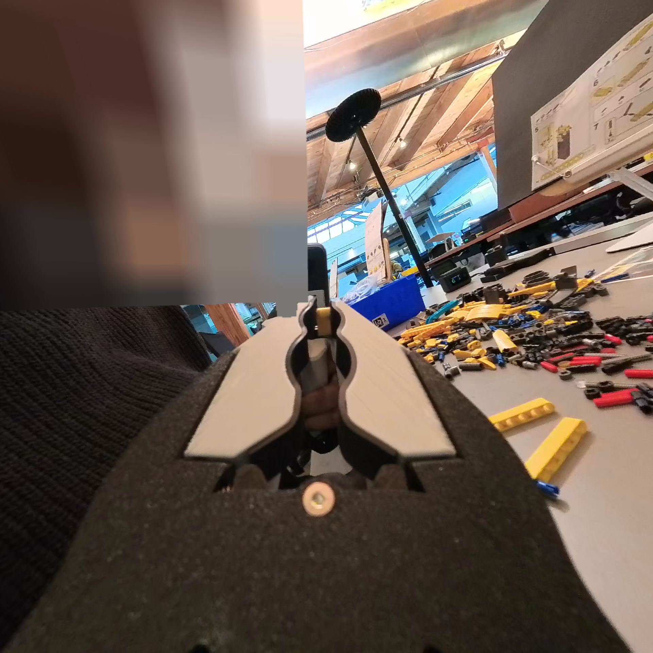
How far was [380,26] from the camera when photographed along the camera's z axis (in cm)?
242.9

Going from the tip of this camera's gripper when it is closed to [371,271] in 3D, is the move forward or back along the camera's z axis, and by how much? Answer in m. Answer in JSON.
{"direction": "forward", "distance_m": 1.577}

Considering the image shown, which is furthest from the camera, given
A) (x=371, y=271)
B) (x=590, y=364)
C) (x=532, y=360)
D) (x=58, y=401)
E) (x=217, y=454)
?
(x=371, y=271)

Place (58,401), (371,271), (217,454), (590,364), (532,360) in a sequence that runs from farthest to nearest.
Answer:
1. (371,271)
2. (532,360)
3. (590,364)
4. (58,401)
5. (217,454)

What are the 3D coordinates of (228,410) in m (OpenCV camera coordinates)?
(-0.027, 0.023, 0.075)

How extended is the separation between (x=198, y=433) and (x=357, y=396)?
0.140ft

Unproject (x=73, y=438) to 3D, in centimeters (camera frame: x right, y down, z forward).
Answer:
(-14.0, 6.2, 15.2)

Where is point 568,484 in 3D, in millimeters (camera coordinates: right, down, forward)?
(113, 73, 128)

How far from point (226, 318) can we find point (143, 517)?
7.039ft

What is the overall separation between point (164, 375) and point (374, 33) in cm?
348.7

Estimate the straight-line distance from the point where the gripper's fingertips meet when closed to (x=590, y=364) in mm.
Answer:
196

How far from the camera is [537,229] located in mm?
2080

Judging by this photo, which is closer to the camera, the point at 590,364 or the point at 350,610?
the point at 350,610

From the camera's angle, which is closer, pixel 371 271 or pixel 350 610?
pixel 350 610

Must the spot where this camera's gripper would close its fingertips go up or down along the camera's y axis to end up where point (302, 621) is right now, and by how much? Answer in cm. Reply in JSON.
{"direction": "down", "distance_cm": 5.6}

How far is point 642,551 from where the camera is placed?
9.4cm

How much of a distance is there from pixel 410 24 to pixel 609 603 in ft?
12.451

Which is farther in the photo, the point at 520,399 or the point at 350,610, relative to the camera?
the point at 520,399

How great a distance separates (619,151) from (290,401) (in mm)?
541

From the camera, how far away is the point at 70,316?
204 mm

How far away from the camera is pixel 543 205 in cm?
204.5

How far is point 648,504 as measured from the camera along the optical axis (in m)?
0.106

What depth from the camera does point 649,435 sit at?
0.431 feet

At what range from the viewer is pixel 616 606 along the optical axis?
0.085 m

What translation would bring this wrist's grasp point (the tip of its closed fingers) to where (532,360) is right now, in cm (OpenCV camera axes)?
(17.7, 4.3, 8.3)

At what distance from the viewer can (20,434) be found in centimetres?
13.8

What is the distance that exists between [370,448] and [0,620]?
0.153 m
